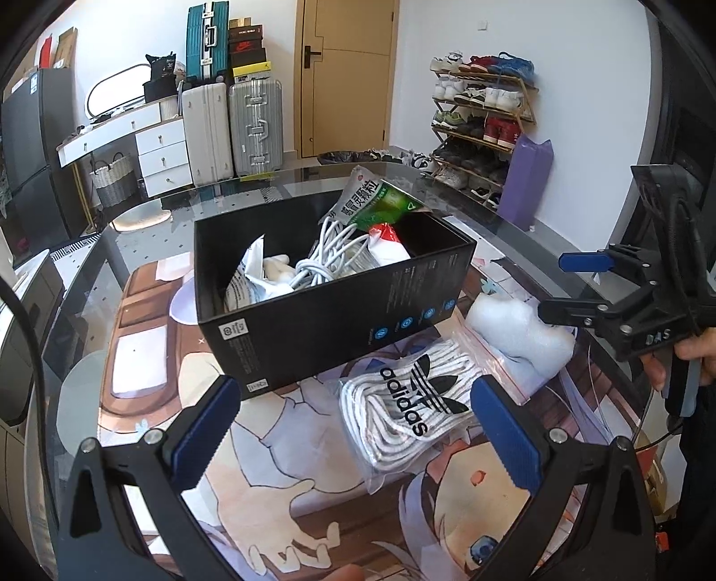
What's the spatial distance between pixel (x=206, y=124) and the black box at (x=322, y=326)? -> 1.83 meters.
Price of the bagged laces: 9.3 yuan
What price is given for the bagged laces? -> 9.3 yuan
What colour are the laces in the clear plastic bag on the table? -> The laces in the bag are white.
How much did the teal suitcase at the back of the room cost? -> Can't tell from the photo.
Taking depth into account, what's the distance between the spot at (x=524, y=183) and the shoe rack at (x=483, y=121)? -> 0.52 meters.
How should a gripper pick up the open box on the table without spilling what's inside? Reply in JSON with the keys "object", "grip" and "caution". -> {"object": "open box", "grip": "hold it firmly by opposite sides", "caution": "keep it level, as the top is open and there are loose items inside"}
